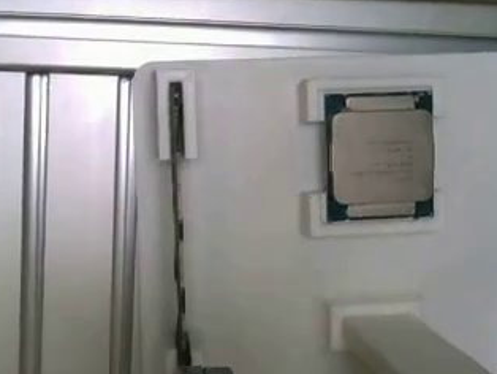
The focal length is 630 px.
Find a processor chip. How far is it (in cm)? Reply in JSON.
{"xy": [379, 133], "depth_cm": 25.3}
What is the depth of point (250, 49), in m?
0.269
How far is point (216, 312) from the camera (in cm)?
26.6
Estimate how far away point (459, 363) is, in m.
0.208
